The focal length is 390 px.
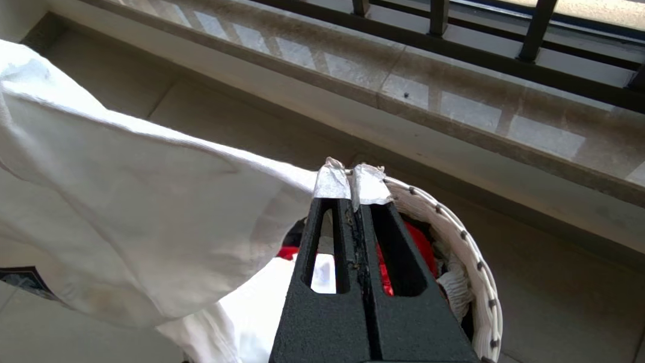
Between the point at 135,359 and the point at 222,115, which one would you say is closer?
the point at 135,359

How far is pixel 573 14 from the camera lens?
0.530 meters

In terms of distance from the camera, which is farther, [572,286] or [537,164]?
[572,286]

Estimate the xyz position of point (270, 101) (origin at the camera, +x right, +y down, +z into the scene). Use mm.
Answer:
(-127, -196, 963)

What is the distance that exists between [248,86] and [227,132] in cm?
15.4

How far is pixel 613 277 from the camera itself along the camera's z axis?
2.315 feet

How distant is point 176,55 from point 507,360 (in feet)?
3.446

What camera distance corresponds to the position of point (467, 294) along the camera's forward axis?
1.549 feet

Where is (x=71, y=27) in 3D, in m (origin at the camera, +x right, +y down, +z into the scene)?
(-0.890, -0.548, 1.373)

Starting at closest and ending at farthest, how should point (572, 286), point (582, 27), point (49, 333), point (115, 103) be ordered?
point (582, 27)
point (572, 286)
point (49, 333)
point (115, 103)

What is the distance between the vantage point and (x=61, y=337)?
896mm

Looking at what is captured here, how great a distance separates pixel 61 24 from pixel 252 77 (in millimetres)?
942

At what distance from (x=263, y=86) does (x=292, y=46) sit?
8.17 inches

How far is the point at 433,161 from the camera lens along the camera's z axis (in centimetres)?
74.7

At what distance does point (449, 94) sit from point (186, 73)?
81.9 cm

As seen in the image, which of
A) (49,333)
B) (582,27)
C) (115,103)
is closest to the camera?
(582,27)

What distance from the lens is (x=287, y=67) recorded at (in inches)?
28.32

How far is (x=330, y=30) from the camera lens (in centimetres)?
70.3

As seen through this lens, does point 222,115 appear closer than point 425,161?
No

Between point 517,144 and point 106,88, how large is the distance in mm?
1195

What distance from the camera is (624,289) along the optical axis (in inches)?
27.47

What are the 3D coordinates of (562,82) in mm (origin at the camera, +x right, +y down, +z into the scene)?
(314, -129, 513)

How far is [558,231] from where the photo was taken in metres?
0.718
